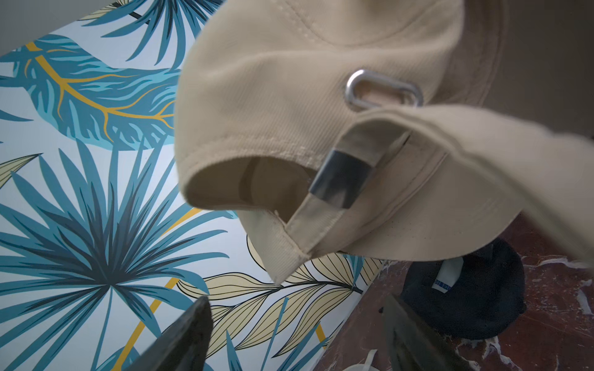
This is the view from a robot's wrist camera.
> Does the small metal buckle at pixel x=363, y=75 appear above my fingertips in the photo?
yes
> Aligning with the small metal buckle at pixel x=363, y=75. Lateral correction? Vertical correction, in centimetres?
right 2.5 centimeters, up 8.7 centimeters
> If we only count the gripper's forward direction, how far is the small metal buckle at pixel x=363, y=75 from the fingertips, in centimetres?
~2.3 centimeters
